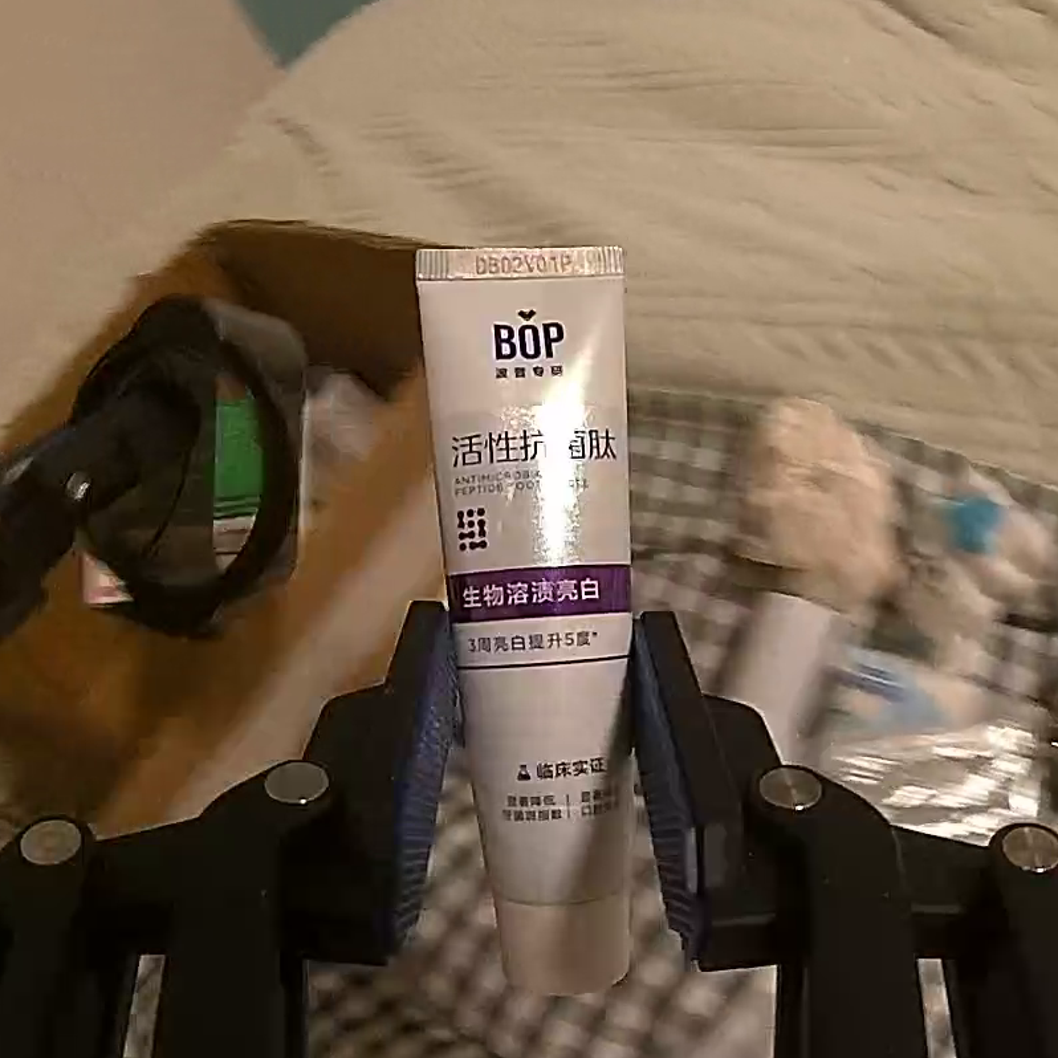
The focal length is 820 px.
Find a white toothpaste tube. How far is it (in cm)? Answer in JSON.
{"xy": [524, 328], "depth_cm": 10.8}
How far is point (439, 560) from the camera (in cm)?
31.2
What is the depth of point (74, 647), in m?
0.343
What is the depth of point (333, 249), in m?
0.369
